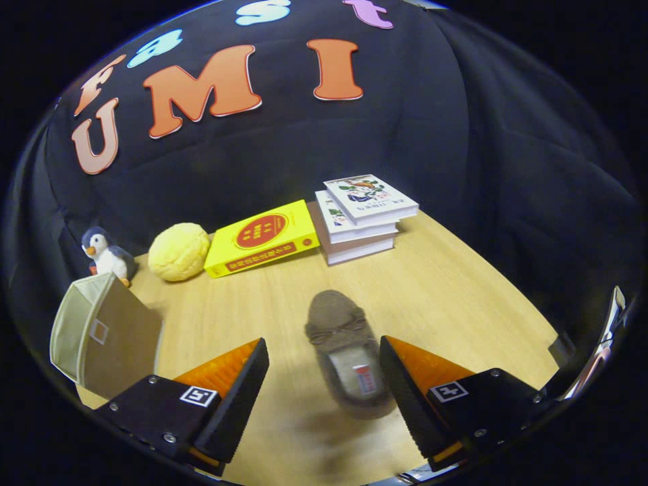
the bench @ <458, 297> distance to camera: 31 centimeters.
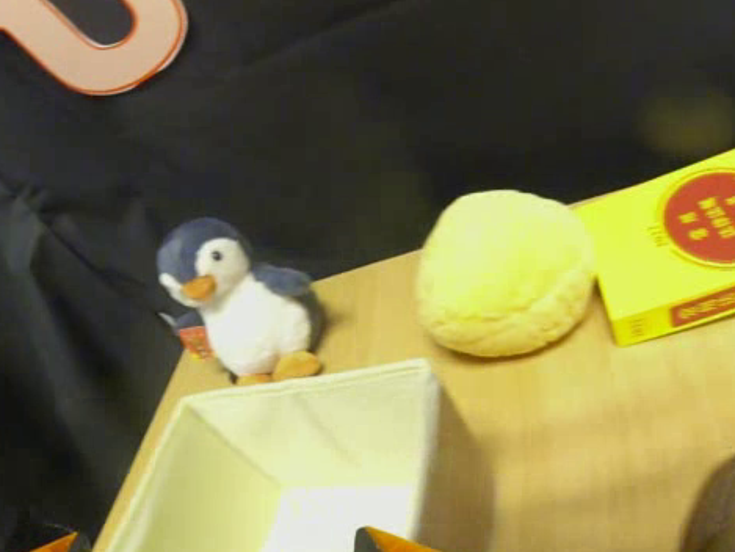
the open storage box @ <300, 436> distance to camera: 33 centimeters.
